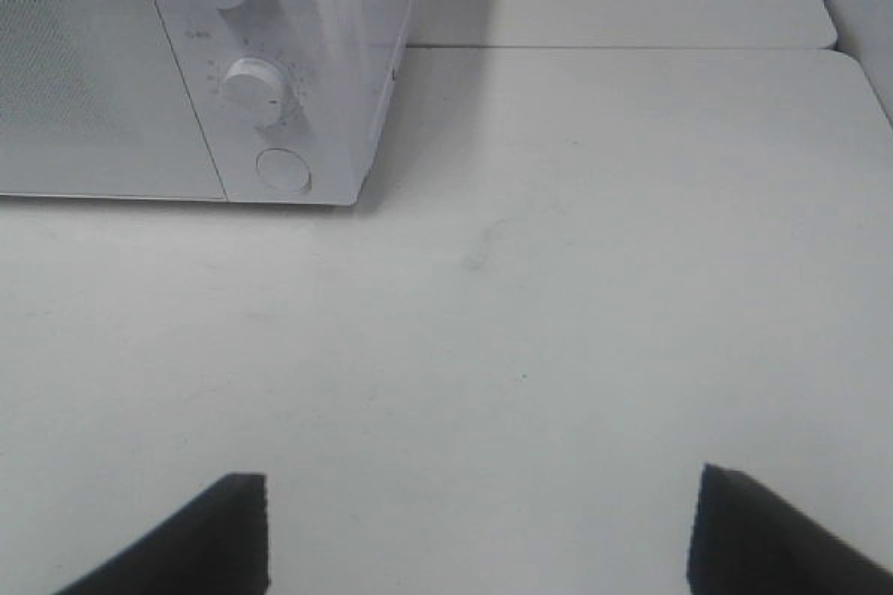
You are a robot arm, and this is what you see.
With respect to the gripper, is the microwave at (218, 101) located on the left or on the right?
For alignment with the microwave, the direction of travel is left.
Is the gripper going to be short of the microwave even after moving 160 mm in the direction it points?
Yes.
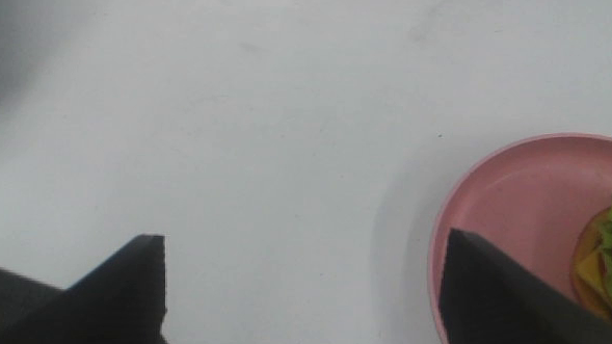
With respect to the gripper, is the pink plate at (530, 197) located on the left or on the right?
For alignment with the pink plate, the direction of travel is right.
Is the gripper going to be short of the burger even after moving 300 mm in the direction it points?
No.
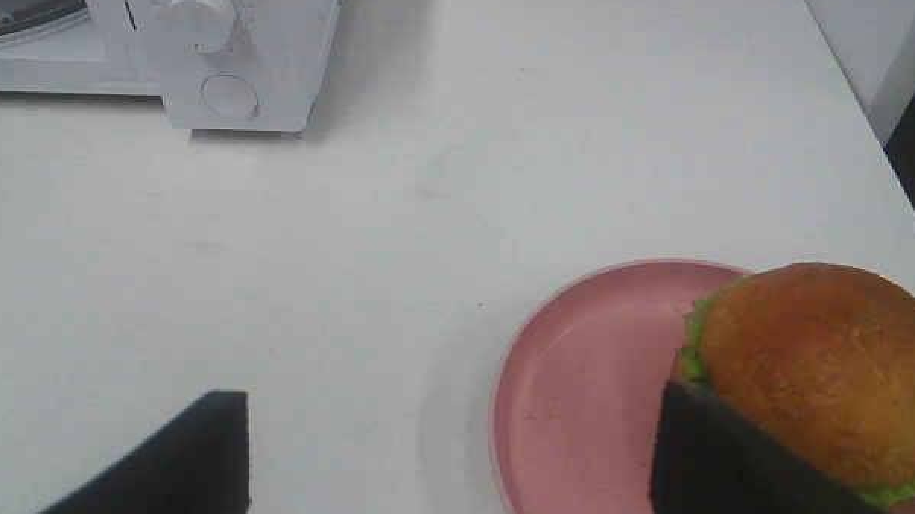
With respect to the gripper, is the pink plate at (588, 362) located on the left or on the right?
For alignment with the pink plate at (588, 362), the direction of travel is right.
Is the gripper going to be short of the burger even after moving 75 mm in the direction it points?
Yes.
